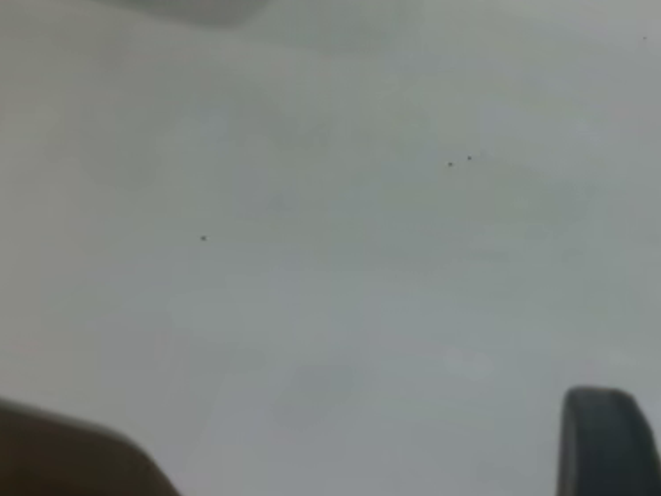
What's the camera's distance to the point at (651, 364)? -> I'd estimate 43.2 centimeters.
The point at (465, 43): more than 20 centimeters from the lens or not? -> yes
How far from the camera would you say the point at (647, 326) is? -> It's 43.8 centimeters away.
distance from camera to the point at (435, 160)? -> Approximately 47.1 centimeters.
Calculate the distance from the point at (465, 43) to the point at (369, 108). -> Close to 5.7 centimeters.
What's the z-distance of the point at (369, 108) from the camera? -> Maybe 48.2 centimeters.
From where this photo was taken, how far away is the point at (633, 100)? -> Estimated at 47.9 centimeters.
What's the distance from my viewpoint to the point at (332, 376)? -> It's roughly 43.5 centimeters from the lens.
